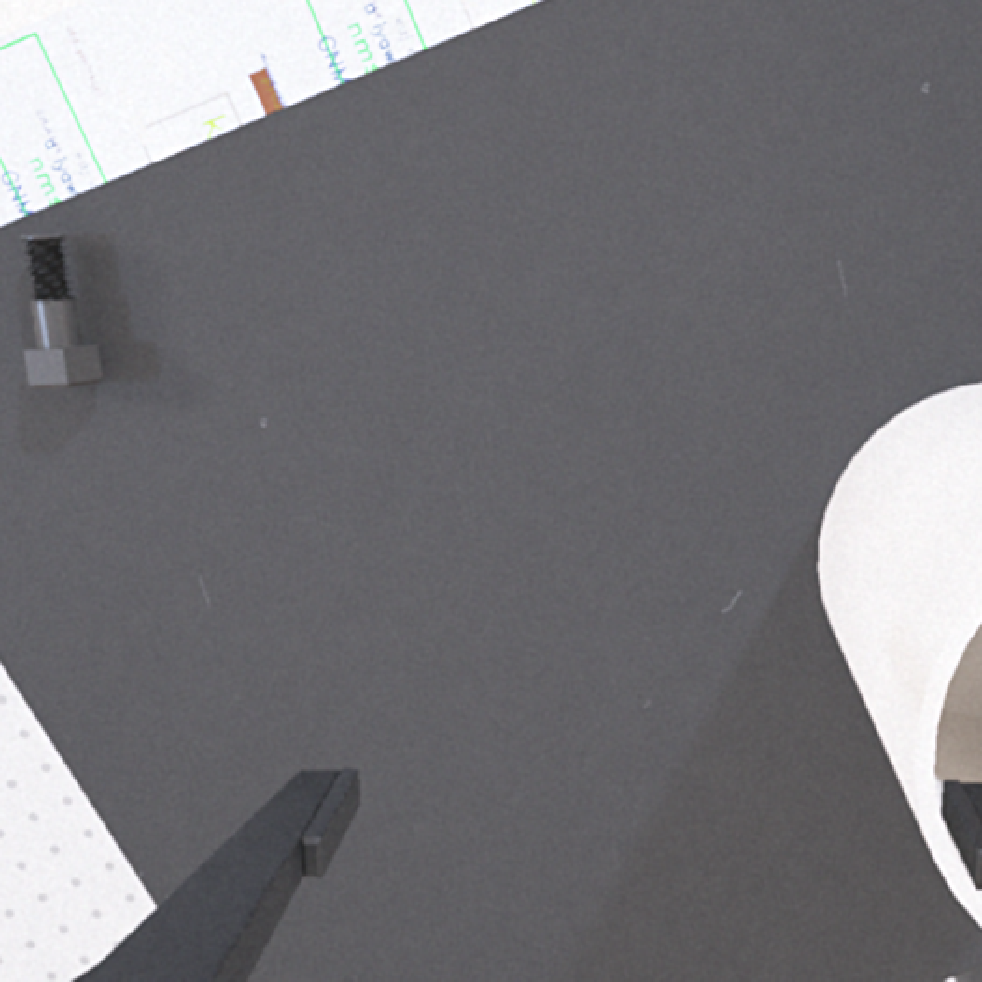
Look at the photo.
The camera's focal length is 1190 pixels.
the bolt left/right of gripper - left
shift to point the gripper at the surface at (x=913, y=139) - right by 6.1 cm, up by 8.9 cm
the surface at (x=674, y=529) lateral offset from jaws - right by 0.5 cm
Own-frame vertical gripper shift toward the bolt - up
